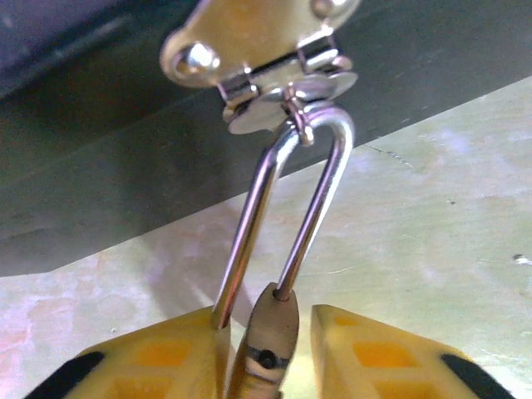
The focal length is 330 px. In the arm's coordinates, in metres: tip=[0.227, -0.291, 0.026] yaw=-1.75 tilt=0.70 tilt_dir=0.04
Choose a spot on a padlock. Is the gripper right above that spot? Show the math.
Padlock: pixel (270, 333)
Where the gripper would land: (269, 301)
Error right in the picture ≈ 0.002 m
Error up in the picture ≈ -0.007 m
Picture right, in the arm's axes = (cos(yaw), sin(yaw)) = (cos(-1.75), sin(-1.75)) = (-0.178, -0.984)
Picture up, in the arm's axes = (-sin(yaw), cos(yaw)) = (0.984, -0.178)
Move = error right × picture right + error up × picture up = 0.002 × (-0.178, -0.984) + (-0.007) × (0.984, -0.178) = (-0.007, -0.001) m
New position = tip + move = (0.227, -0.291) + (-0.007, -0.001) = (0.220, -0.292) m
Distance to move = √((-0.007)² + (-0.001)²) = 0.007 m
Lined up (within 0.02 m)? 0.007 < 0.02, so yes
